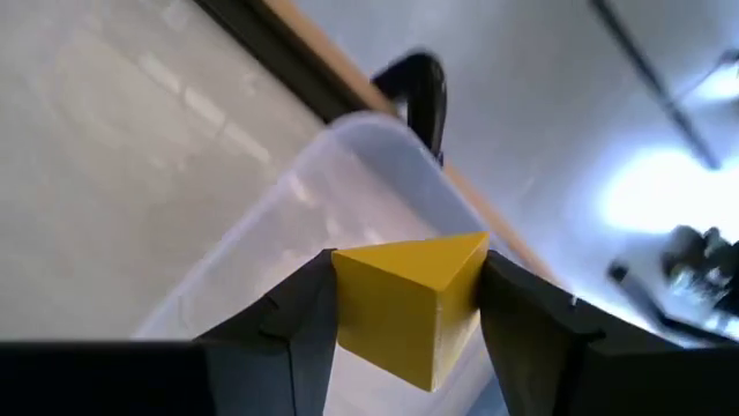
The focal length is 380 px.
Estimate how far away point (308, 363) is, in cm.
7.2
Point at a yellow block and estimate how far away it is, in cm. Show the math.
Position in the image: (409, 279)
Endpoints: (409, 242), (420, 387)
Size in pixels = sqrt((420 - 409)**2 + (387 - 242)**2) = 145 px
Physical size ~ 3.5 cm
Depth = focal length * physical size / size in pixels = 380 * 3.5 / 145 = 9.2 cm
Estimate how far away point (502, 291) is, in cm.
8.7
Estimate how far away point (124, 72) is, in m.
0.187
